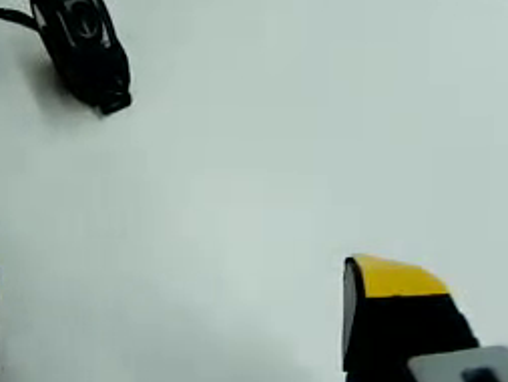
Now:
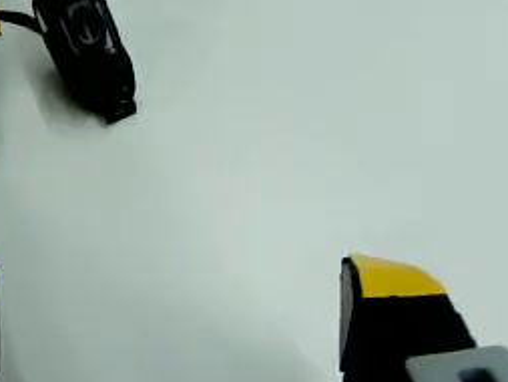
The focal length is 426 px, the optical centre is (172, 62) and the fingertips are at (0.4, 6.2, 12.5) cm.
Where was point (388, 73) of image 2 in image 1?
[373, 69]
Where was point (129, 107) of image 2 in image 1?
[124, 99]
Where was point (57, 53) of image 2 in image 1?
[53, 47]
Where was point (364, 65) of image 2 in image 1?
[350, 61]
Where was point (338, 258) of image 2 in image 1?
[340, 258]
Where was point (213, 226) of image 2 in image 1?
[206, 216]
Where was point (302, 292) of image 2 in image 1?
[294, 293]
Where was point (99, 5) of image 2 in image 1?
out of view
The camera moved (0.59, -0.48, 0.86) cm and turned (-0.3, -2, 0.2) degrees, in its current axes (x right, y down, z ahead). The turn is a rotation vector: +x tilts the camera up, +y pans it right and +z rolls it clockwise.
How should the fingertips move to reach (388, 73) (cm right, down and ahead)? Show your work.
Same point in image 1: (373, 69)
Lens distortion: too large to triangulate
Estimated depth ≈ 27.3 cm
Right of the camera ≈ 15.2 cm
Down from the camera ≈ 0.8 cm
Offset = (right, down, depth) − fingertips = (15.2, 0.8, 27.3) − (0.4, 6.2, 12.5) = (14.8, -5.4, 14.8) cm
Between the fingers? no
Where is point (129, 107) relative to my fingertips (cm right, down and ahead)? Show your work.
Same point in image 1: (124, 99)
Lens distortion: small
Corrected for the turn = (124, 99) rotated by (0.3, 2, -0.2) degrees = (139, 97)
Shift in x = 139 − 129 = 10 px
Pixels from centre = 139 − 172 = -33 px
Depth = (focal length × move right − pixels from centre × move ahead) ÷ shift = (426 × 0.59 − (-33) × 0.86) ÷ 10 = (251.34 − (-28.38)) ÷ 10 = 279.72 ÷ 10 = 28.0 cm
Right of the camera = (x − centre x) × depth ÷ focal length = (129 − 172) × 28.0 ÷ 426 = -2.8 cm
Down from the camera = (y − centre y) × depth ÷ focal length = (107 − 62) × 28.0 ÷ 426 = 3.0 cm
Offset = (right, down, depth) − fingertips = (-2.8, 3.0, 28.0) − (0.4, 6.2, 12.5) = (-3.2, -3.2, 15.5) cm
Between the fingers? no
